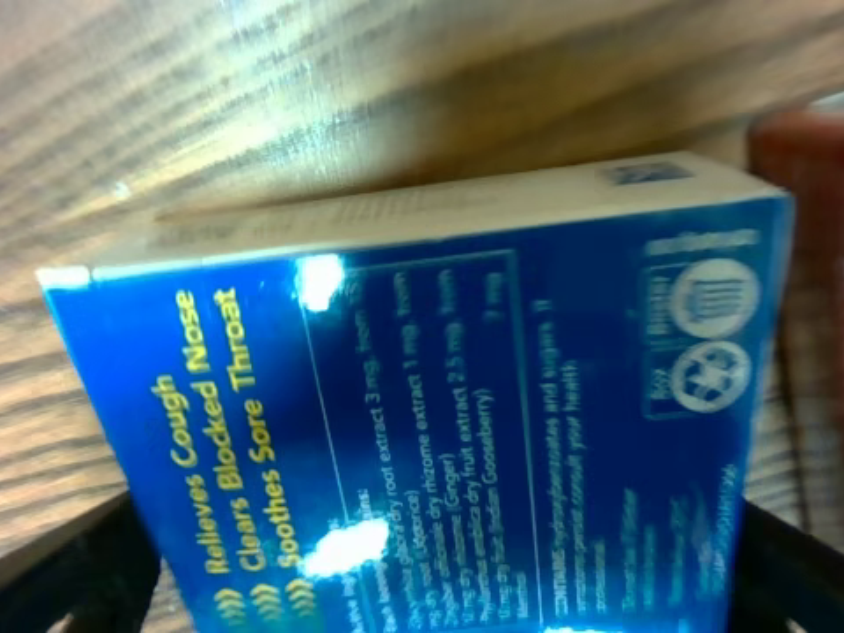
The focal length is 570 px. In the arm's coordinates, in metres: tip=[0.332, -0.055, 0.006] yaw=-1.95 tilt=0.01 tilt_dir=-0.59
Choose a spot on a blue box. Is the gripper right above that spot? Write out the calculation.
Blue box: pixel (422, 378)
Where the gripper would land: (419, 523)
Gap right in the picture ≈ 0.000 m
Gap up in the picture ≈ 0.038 m
Picture right, in the arm's axes = (cos(yaw), sin(yaw)) = (cos(-1.95), sin(-1.95)) = (-0.370, -0.929)
Picture up, in the arm's axes = (-sin(yaw), cos(yaw)) = (0.929, -0.370)
Move = gap right · picture right + gap up · picture up = 0.000 · (-0.370, -0.929) + 0.038 · (0.929, -0.370) = (0.035, -0.014) m
Goal = tip + move = (0.332, -0.055) + (0.035, -0.014) = (0.367, -0.069) m
Length of the move = √(0.035² + (-0.014)²) = 0.038 m
Lined up (within 0.02 m)? 0.038 ≥ 0.02, so no
